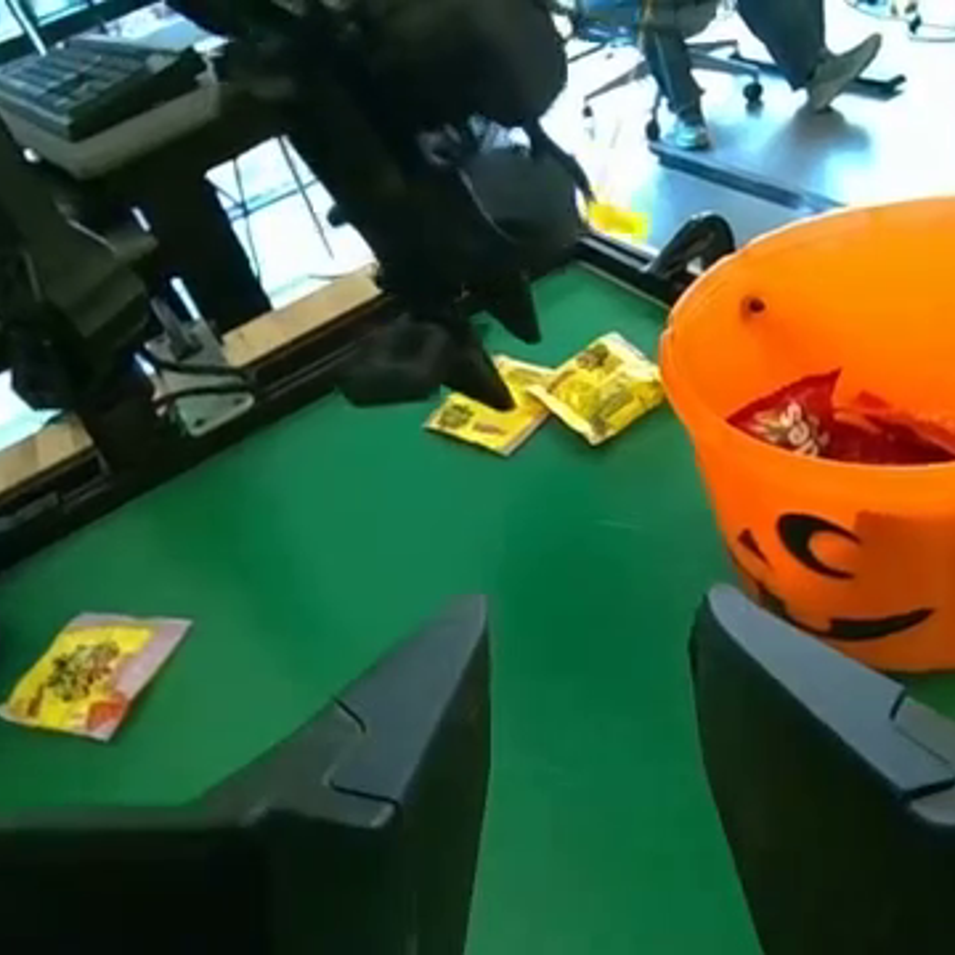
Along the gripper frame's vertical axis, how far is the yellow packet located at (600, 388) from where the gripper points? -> 8.2 centimetres down
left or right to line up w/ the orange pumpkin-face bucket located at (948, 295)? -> right
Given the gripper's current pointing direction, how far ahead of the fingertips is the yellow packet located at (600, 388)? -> 43.1 centimetres
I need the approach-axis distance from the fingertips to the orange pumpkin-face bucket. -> 28.0 centimetres
